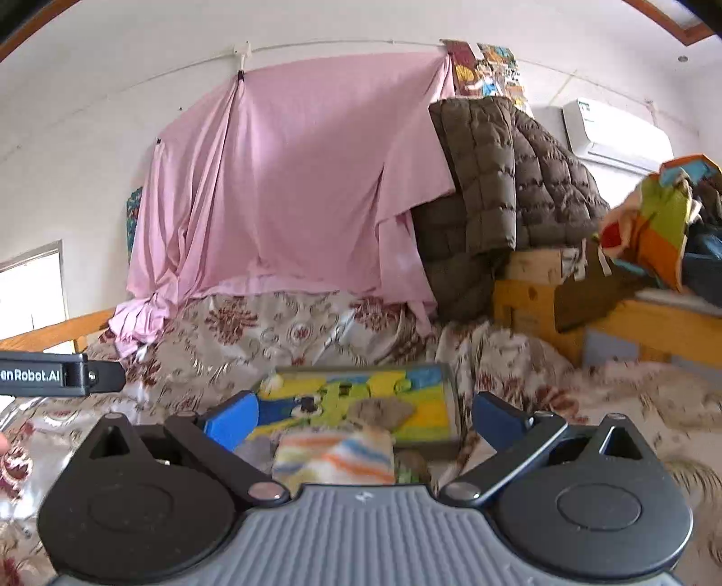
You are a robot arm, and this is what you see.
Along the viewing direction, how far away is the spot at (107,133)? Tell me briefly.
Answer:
I'd estimate 102.7 centimetres.
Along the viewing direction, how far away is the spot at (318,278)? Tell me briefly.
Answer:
I'd estimate 96.6 centimetres.
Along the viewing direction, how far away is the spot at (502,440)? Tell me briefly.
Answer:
I'd estimate 9.6 centimetres.
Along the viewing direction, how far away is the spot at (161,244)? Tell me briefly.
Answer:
I'd estimate 107.7 centimetres.
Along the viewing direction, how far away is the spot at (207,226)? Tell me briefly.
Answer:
I'd estimate 106.0 centimetres.
